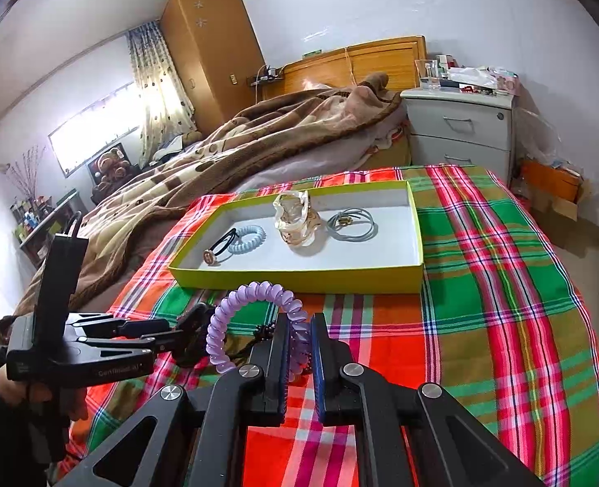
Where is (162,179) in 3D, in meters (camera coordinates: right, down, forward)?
(-0.625, -0.299, 1.014)

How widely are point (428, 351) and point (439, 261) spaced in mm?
97

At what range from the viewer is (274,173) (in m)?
0.628

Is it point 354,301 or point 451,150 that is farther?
point 451,150

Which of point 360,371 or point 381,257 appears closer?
point 360,371

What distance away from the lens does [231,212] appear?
1.265ft

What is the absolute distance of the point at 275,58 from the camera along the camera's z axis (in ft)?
5.560

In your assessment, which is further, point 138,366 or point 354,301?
point 354,301

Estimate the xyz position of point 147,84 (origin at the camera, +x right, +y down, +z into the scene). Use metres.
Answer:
(-1.510, -1.621, 1.826)

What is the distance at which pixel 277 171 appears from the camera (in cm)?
63.0

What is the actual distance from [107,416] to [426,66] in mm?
1121

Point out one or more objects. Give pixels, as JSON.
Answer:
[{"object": "lilac spiral plastic hair tie", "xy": [254, 311]}]

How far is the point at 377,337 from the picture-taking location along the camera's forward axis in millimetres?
176

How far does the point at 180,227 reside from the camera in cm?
44.7

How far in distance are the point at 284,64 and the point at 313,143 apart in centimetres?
154.0

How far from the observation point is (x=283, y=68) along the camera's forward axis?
1592mm

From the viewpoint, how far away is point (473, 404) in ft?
0.361

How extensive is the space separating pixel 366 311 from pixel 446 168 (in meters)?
0.299
